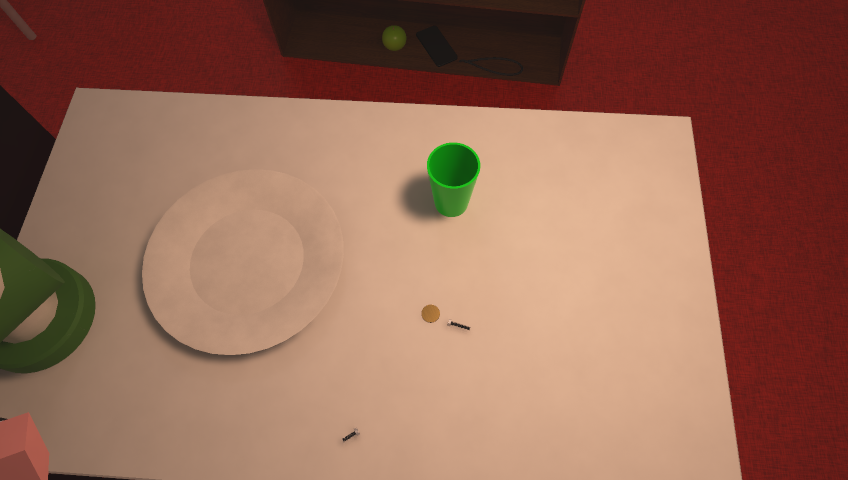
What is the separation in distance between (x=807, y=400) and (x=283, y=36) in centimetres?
179.9

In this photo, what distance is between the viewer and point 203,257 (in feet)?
2.538

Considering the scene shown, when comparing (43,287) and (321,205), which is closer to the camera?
(43,287)

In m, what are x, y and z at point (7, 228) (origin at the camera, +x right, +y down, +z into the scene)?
(-0.678, -0.019, 0.957)

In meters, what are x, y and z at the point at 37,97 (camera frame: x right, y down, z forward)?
(-1.224, -0.451, 1.861)

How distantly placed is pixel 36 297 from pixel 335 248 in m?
0.337

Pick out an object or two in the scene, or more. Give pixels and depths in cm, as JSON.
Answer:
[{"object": "plate", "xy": [242, 262], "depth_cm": 77.0}]

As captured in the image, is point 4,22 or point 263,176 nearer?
point 263,176

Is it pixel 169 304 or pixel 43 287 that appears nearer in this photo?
pixel 43 287

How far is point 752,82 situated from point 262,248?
171.5 centimetres

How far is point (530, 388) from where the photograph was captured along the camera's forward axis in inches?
27.61

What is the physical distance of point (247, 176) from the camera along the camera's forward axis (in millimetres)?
808

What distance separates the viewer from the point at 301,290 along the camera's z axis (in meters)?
0.748

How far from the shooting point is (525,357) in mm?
717

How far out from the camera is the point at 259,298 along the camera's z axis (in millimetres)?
749

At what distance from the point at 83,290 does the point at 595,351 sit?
636mm

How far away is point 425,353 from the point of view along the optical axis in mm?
721

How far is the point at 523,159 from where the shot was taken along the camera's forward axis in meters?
0.833
